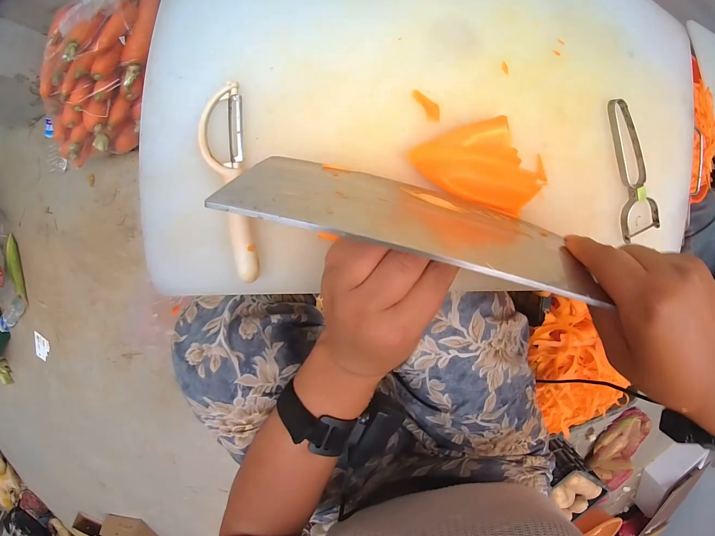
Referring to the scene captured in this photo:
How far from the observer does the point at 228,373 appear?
0.24m

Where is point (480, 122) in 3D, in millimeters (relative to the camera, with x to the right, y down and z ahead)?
(84, -106, 211)

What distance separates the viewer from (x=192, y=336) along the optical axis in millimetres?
240

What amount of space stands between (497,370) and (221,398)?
0.24 meters

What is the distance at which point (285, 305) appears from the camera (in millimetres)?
337

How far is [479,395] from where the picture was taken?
0.905ft

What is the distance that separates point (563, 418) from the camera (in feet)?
1.66

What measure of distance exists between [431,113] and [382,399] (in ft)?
0.76

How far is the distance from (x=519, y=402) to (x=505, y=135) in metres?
0.28

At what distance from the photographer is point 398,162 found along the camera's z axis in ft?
0.74

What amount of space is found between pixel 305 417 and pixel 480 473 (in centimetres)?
23.9

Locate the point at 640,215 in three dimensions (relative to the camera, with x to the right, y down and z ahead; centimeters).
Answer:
(28.1, -6.2, 24.5)

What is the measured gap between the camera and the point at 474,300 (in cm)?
27.2

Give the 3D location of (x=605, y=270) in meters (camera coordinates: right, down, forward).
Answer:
(0.122, -0.001, 0.133)

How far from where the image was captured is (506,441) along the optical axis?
316 millimetres

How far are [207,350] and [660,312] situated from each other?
0.28 m

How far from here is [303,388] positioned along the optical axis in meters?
0.24
